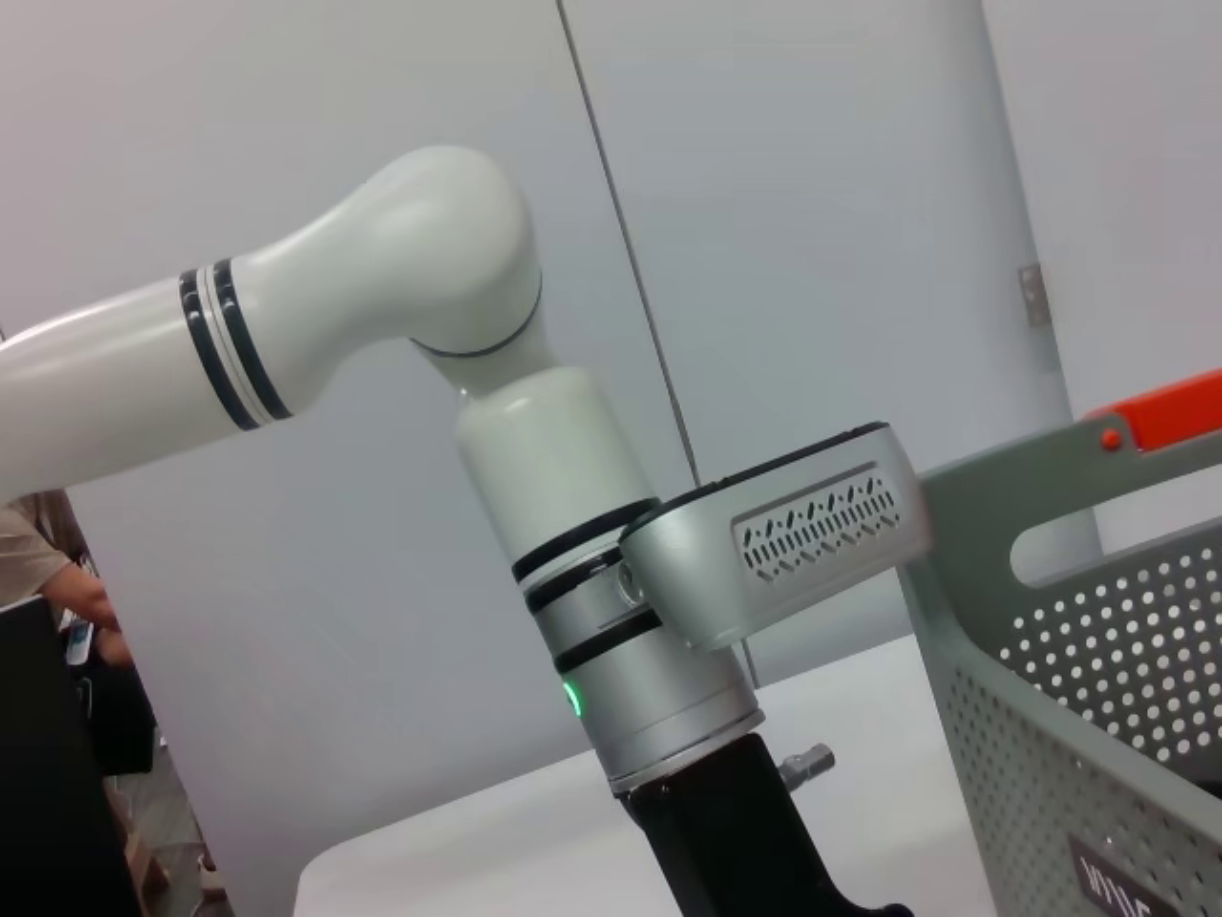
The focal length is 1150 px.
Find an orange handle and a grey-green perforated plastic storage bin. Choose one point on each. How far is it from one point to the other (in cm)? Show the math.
Orange handle: pixel (1169, 415), depth ≈ 50.2 cm
Grey-green perforated plastic storage bin: pixel (1075, 682), depth ≈ 51.2 cm
Gap in the image plane ≈ 12.2 cm
Depth gap = 51.2 − 50.2 = 1.0 cm
Straight-line distance = √(gap in the image plane² + depth gap²) = √(12.2² + 1.0²) = 12.2 cm
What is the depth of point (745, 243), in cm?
82.0
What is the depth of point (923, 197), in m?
0.822
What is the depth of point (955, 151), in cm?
81.7
